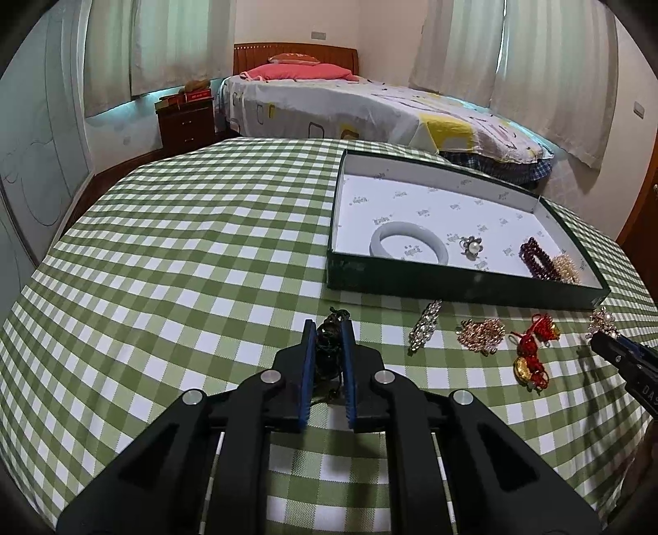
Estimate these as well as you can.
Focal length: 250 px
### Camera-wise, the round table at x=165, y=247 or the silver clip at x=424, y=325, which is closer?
The silver clip

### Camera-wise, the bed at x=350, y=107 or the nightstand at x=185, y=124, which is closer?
The bed

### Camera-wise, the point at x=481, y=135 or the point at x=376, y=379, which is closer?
The point at x=376, y=379

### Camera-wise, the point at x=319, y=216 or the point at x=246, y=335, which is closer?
The point at x=246, y=335

